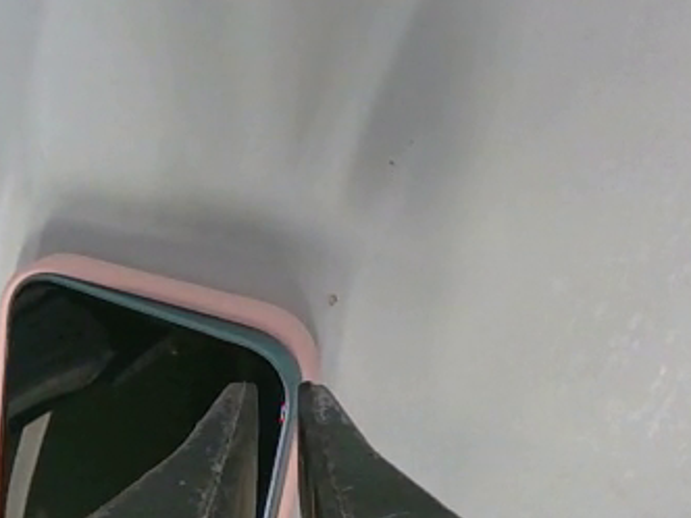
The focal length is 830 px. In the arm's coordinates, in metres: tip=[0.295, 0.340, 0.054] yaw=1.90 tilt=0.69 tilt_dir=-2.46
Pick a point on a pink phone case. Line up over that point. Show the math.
Pink phone case: at (242, 311)
Spot straight below the gripper: (330, 327)
Gap right in the image ≈ -0.019 m
Gap up in the image ≈ 0.004 m
Image right, in the arm's axes = (cos(yaw), sin(yaw)) = (cos(1.90), sin(1.90)) = (-0.323, 0.946)
Image up, in the arm's axes = (-sin(yaw), cos(yaw)) = (-0.946, -0.323)
Move = gap right × image right + gap up × image up = -0.019 × (-0.323, 0.946) + 0.004 × (-0.946, -0.323) = (0.002, -0.019) m
New position = tip + move = (0.295, 0.340) + (0.002, -0.019) = (0.297, 0.321) m
Length of the move = √(0.002² + (-0.019)²) = 0.019 m
Lined up already (within 0.02 m)? 0.019 < 0.02, so yes
